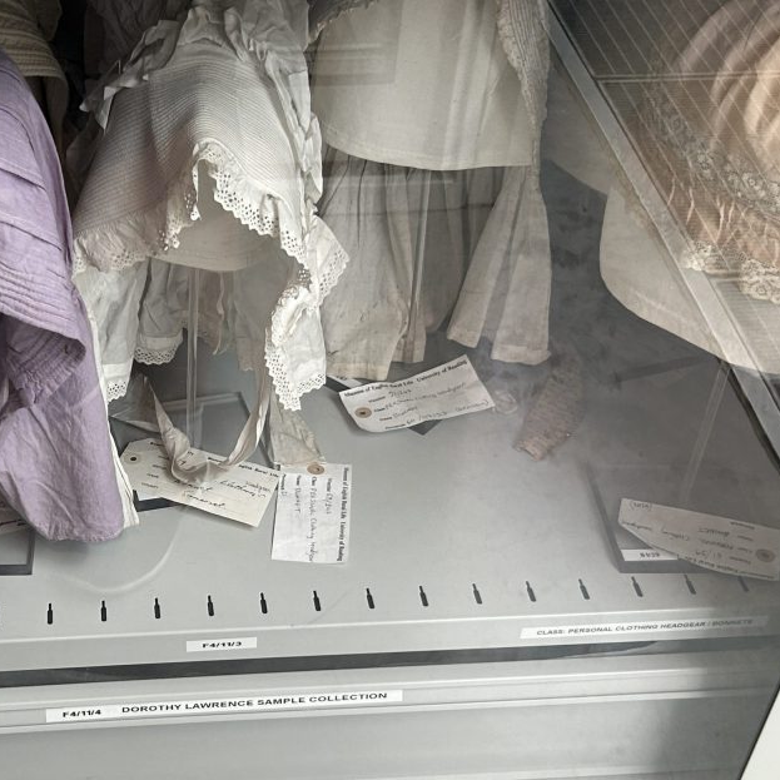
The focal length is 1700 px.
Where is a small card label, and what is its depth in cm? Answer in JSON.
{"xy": [227, 706], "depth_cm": 145.6}
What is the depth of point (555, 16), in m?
1.268
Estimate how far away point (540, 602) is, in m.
1.455
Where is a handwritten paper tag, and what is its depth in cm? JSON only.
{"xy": [418, 398], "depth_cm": 148.6}
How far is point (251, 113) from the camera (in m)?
1.280
